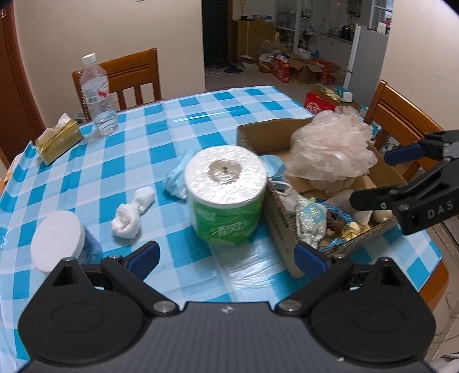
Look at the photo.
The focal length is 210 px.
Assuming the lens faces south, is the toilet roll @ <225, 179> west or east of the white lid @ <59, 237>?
west
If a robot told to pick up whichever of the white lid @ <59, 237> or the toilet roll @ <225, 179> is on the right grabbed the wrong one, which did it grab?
the white lid
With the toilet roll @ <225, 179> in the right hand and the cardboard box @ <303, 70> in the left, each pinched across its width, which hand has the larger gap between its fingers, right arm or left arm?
left arm
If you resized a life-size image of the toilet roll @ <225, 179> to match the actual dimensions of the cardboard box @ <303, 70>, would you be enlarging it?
yes
